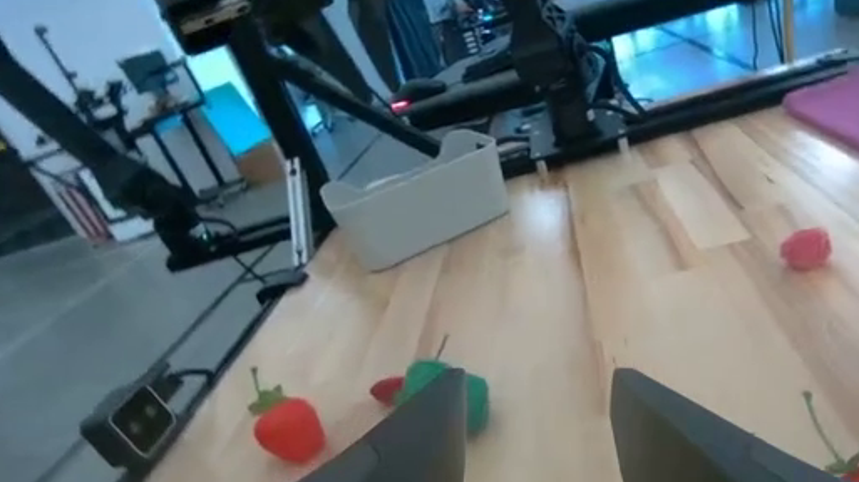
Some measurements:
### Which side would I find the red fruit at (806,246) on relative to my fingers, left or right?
Right.

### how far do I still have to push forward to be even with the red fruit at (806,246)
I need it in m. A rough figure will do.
0.25 m.

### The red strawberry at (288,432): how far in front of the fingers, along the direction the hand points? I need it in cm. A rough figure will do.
20 cm.

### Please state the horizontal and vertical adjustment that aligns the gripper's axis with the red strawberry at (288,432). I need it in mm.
Left by 144 mm / down by 150 mm.

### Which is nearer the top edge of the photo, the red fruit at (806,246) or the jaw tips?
The red fruit at (806,246).

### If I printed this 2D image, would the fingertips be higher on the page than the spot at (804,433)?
Yes.

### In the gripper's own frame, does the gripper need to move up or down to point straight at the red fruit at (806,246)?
Down.

